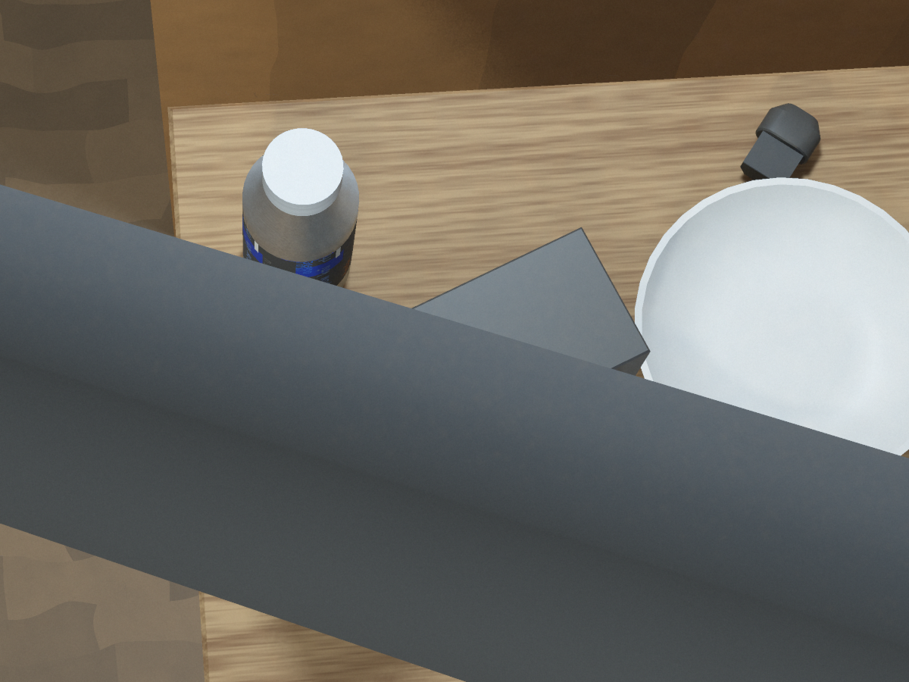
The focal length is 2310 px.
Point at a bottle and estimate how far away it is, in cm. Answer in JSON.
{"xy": [301, 208], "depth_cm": 85.5}
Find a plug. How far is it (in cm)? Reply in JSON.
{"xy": [782, 143], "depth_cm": 98.2}
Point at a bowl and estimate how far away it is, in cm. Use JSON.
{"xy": [785, 308], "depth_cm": 97.2}
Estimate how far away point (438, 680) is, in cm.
92.2
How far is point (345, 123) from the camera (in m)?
0.982
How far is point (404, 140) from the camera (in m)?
0.982
